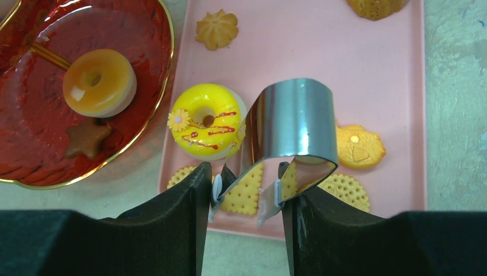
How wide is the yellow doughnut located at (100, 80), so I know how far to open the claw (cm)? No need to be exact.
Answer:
7 cm
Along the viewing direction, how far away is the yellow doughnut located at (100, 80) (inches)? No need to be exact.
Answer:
9 in
